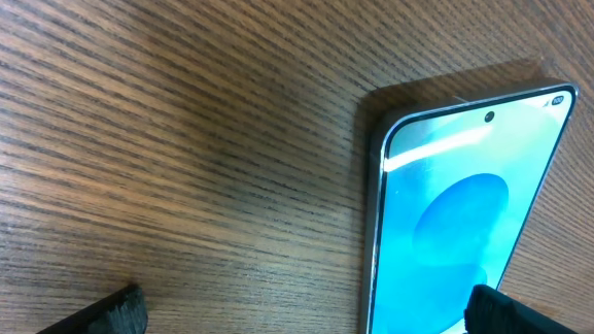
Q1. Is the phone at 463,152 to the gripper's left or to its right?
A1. Right

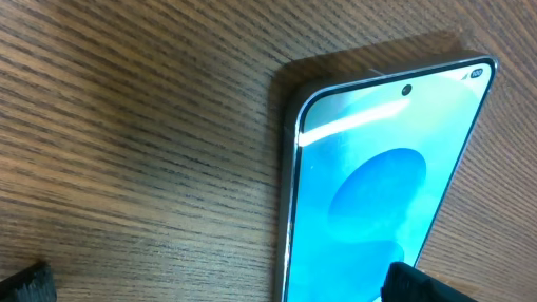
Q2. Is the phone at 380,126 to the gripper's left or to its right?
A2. Right

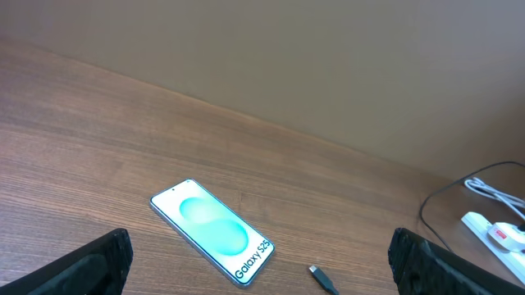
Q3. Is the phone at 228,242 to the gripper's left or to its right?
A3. Left

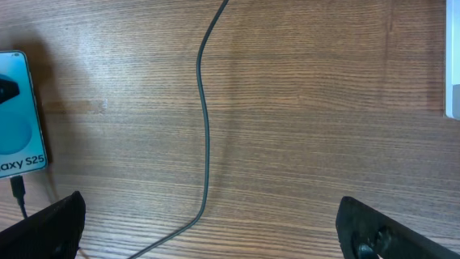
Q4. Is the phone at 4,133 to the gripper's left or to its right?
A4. Left

